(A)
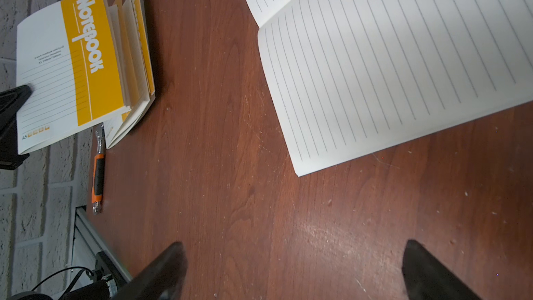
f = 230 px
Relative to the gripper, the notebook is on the left.
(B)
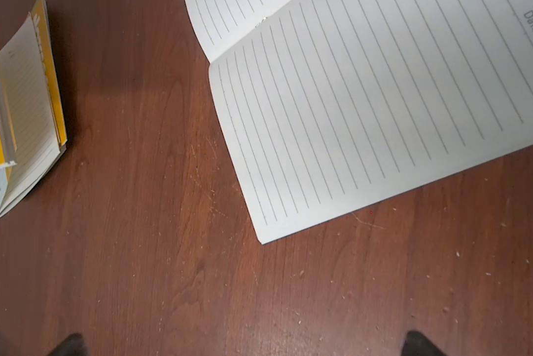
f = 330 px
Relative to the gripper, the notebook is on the right.
